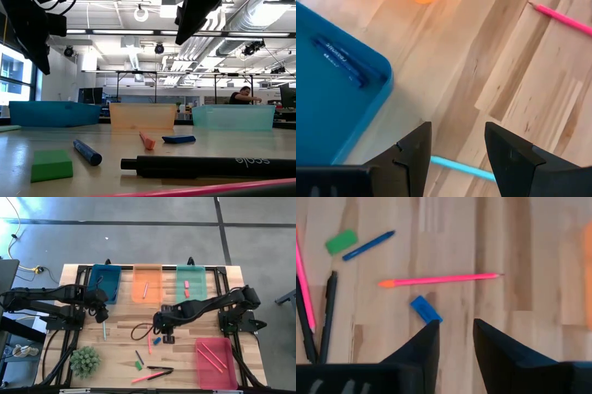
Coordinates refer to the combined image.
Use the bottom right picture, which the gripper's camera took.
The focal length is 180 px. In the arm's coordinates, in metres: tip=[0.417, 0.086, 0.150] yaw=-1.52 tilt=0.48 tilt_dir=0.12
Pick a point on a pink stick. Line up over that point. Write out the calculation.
Pink stick: at (299, 268)
Going straight down, the gripper lands at: (453, 320)
Gap right in the picture ≈ -0.234 m
Gap up in the picture ≈ 0.077 m
Picture right, in the arm's axes = (cos(yaw), sin(yaw)) = (cos(-1.52), sin(-1.52)) = (0.051, -0.999)
Picture up, in the arm's axes = (-sin(yaw), cos(yaw)) = (0.999, 0.051)
Move = gap right · picture right + gap up · picture up = -0.234 · (0.051, -0.999) + 0.077 · (0.999, 0.051) = (0.065, 0.238) m
Goal = tip + move = (0.417, 0.086) + (0.065, 0.238) = (0.482, 0.324) m
Length of the move = √(0.065² + 0.238²) = 0.247 m
Lined up already (within 0.02 m)? 0.247 ≥ 0.02, so no
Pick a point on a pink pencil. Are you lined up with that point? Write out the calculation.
Pink pencil: at (438, 280)
Going straight down, the gripper lands at: (453, 320)
Gap right in the picture ≈ -0.022 m
Gap up in the picture ≈ 0.060 m
Picture right, in the arm's axes = (cos(yaw), sin(yaw)) = (cos(-1.52), sin(-1.52)) = (0.051, -0.999)
Picture up, in the arm's axes = (-sin(yaw), cos(yaw)) = (0.999, 0.051)
Move = gap right · picture right + gap up · picture up = -0.022 · (0.051, -0.999) + 0.060 · (0.999, 0.051) = (0.059, 0.025) m
Goal = tip + move = (0.417, 0.086) + (0.059, 0.025) = (0.476, 0.111) m
Length of the move = √(0.059² + 0.025²) = 0.064 m
Lined up (within 0.02 m)? 0.064 ≥ 0.02, so no
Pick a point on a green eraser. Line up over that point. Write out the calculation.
Green eraser: at (341, 242)
Going straight down, the gripper lands at: (453, 320)
Gap right in the picture ≈ -0.171 m
Gap up in the picture ≈ 0.119 m
Picture right, in the arm's axes = (cos(yaw), sin(yaw)) = (cos(-1.52), sin(-1.52)) = (0.051, -0.999)
Picture up, in the arm's axes = (-sin(yaw), cos(yaw)) = (0.999, 0.051)
Move = gap right · picture right + gap up · picture up = -0.171 · (0.051, -0.999) + 0.119 · (0.999, 0.051) = (0.110, 0.177) m
Goal = tip + move = (0.417, 0.086) + (0.110, 0.177) = (0.527, 0.263) m
Length of the move = √(0.110² + 0.177²) = 0.208 m
Lined up already (within 0.02 m)? 0.208 ≥ 0.02, so no
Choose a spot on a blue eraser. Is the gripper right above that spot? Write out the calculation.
Blue eraser: at (426, 308)
Going straight down, the gripper lands at: (453, 320)
Gap right in the picture ≈ -0.039 m
Gap up in the picture ≈ 0.017 m
Picture right, in the arm's axes = (cos(yaw), sin(yaw)) = (cos(-1.52), sin(-1.52)) = (0.051, -0.999)
Picture up, in the arm's axes = (-sin(yaw), cos(yaw)) = (0.999, 0.051)
Move = gap right · picture right + gap up · picture up = -0.039 · (0.051, -0.999) + 0.017 · (0.999, 0.051) = (0.015, 0.040) m
Goal = tip + move = (0.417, 0.086) + (0.015, 0.040) = (0.432, 0.126) m
Length of the move = √(0.015² + 0.040²) = 0.043 m
Lined up (within 0.02 m)? 0.043 ≥ 0.02, so no
